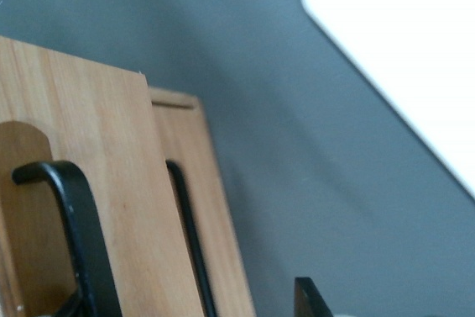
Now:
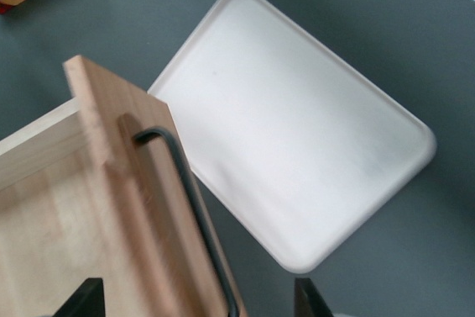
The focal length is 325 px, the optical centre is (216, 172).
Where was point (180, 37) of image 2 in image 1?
out of view
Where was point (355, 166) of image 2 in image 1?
out of view
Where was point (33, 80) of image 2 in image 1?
out of view
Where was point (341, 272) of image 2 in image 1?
out of view
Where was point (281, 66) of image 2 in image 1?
out of view
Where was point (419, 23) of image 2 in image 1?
out of view
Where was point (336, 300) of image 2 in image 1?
out of view
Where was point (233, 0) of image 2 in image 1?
out of view
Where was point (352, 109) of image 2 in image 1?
out of view
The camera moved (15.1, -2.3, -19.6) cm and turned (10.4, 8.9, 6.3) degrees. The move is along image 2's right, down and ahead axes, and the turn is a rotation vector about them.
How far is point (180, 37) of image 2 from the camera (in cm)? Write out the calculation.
Match in image 1: out of view, so can't triangulate
Estimated depth ≈ 54.4 cm
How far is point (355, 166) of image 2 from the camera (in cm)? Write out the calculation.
Match in image 1: out of view, so can't triangulate
Estimated depth ≈ 45.1 cm
